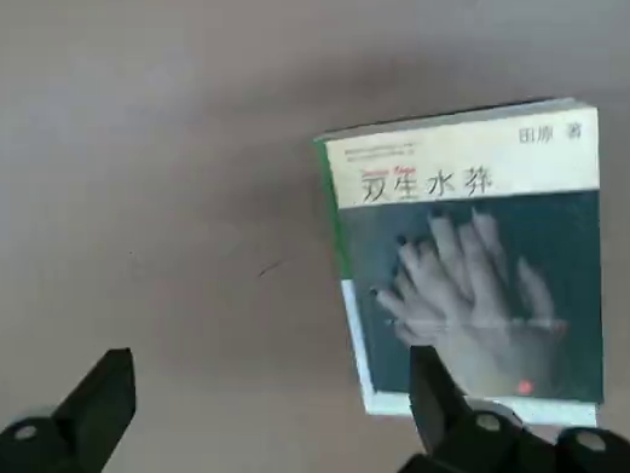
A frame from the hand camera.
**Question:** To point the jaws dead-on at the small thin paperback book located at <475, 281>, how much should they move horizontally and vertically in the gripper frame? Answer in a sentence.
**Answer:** You'd move 5.1 in to the right and 1.3 in down.

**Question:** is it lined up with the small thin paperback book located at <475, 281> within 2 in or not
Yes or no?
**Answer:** No

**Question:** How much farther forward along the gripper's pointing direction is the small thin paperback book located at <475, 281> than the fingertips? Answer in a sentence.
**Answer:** That'd be 6.7 in.

